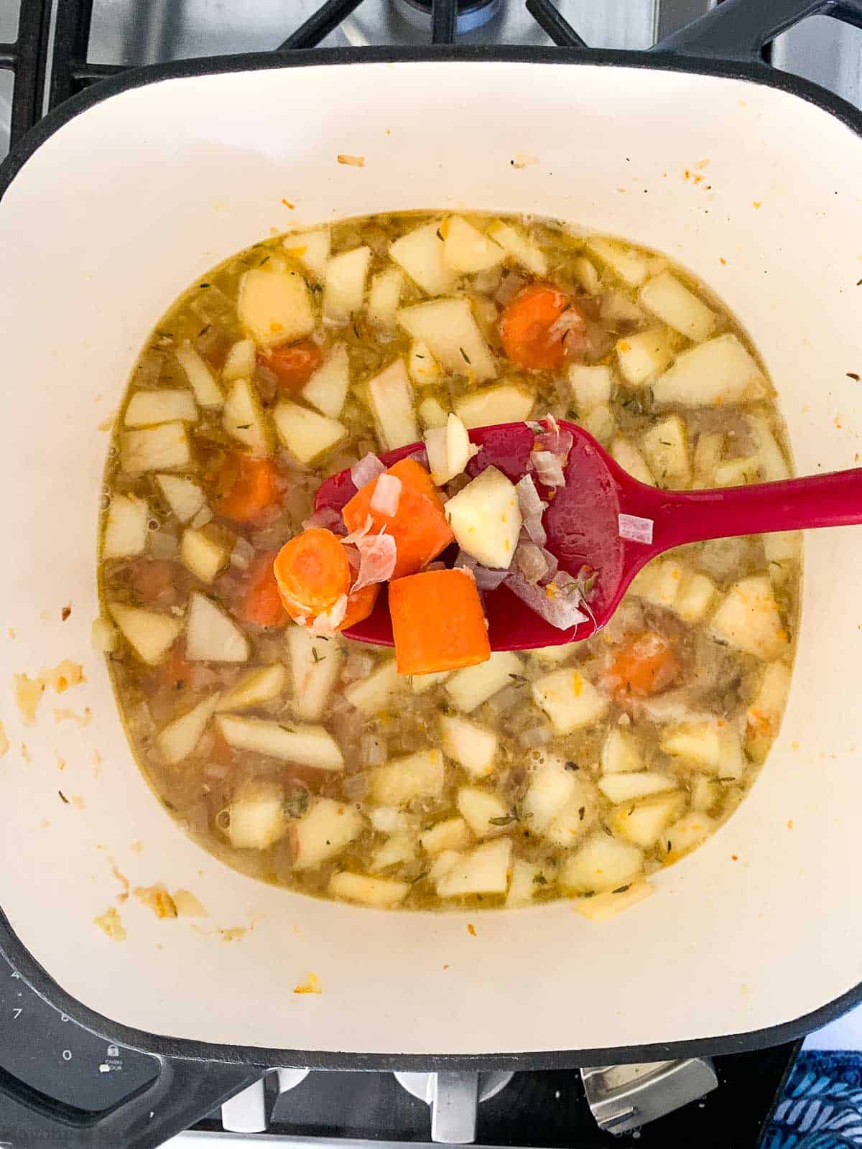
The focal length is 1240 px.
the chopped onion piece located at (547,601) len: 2.8 cm.
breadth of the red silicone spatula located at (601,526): 5.8 cm.
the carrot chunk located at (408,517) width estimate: 3.0 cm.
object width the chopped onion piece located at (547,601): 1.4 cm.
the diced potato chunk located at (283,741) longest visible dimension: 4.4 cm.
